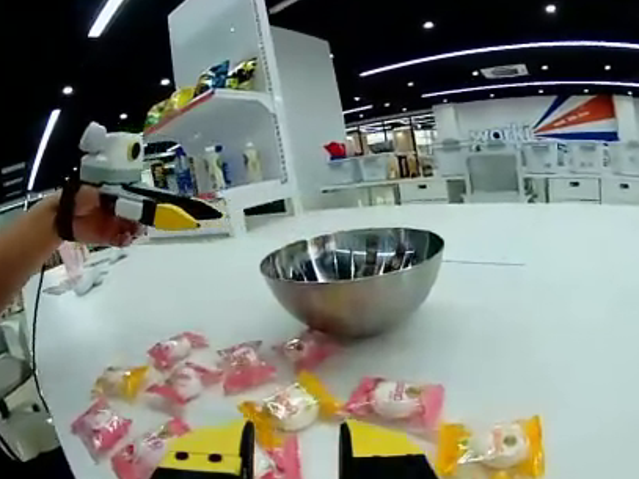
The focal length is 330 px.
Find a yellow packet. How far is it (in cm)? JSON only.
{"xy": [509, 446], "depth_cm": 14.5}
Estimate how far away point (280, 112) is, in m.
1.282
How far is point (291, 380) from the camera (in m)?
0.290
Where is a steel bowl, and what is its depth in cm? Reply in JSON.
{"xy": [352, 285], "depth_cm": 26.5}
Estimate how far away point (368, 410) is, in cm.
22.0
